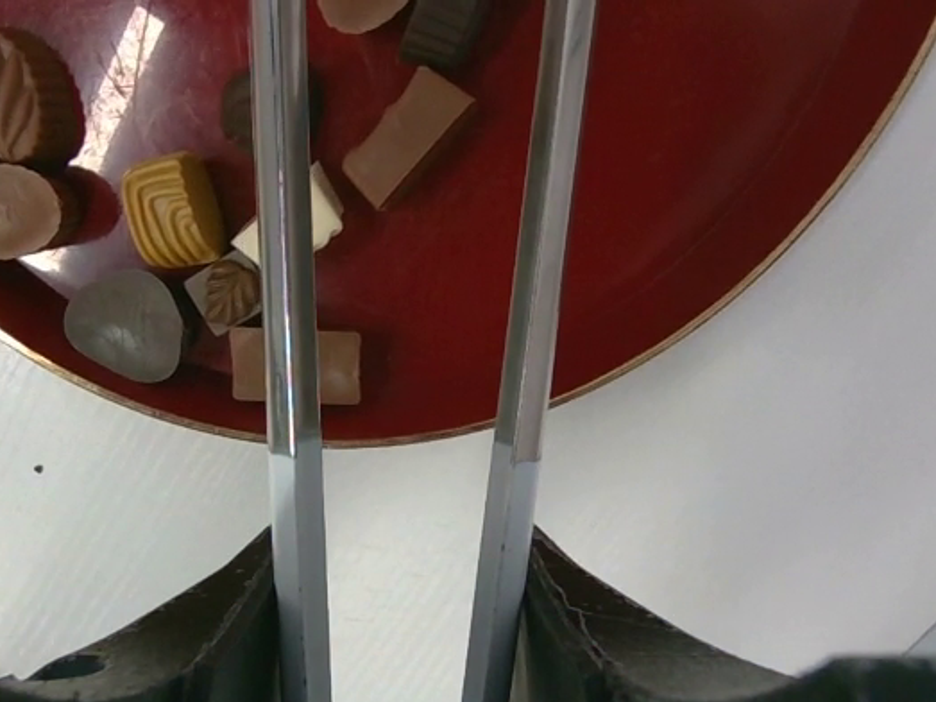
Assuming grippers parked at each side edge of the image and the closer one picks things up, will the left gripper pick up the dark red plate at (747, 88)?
No.

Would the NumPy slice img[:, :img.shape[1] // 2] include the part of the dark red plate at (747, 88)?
No.

